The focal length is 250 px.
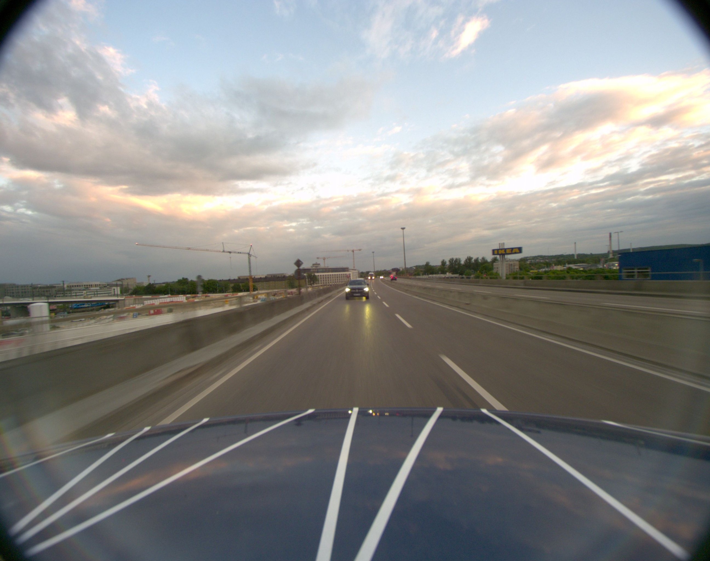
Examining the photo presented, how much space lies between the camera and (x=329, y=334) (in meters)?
7.73

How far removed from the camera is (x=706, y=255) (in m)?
37.5

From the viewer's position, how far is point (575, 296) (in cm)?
1500

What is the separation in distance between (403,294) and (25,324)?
80.7 feet

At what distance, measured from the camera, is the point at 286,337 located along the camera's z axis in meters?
7.53

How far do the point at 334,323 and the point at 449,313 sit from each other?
520 centimetres

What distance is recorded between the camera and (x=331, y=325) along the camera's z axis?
362 inches

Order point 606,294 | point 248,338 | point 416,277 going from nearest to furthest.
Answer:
point 248,338
point 606,294
point 416,277

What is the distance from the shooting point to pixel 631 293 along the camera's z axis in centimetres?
1349

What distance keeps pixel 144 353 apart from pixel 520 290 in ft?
82.0

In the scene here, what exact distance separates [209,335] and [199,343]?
44cm

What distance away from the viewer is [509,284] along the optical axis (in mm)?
25254

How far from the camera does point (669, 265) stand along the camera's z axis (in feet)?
137

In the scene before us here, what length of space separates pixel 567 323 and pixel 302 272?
11739mm

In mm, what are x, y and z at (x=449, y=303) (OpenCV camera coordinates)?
(5409, 1142, 14478)

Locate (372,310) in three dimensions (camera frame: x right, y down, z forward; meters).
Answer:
(0.87, 1.44, 13.19)

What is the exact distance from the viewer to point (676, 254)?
1606 inches

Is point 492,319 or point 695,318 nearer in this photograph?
point 695,318

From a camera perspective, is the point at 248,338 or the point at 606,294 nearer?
the point at 248,338

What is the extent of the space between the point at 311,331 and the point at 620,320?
7.32m

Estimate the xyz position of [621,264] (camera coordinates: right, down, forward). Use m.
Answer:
(51.93, -3.70, 48.75)

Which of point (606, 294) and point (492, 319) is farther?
point (606, 294)

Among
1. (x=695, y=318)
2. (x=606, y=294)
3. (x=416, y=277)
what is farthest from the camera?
(x=416, y=277)
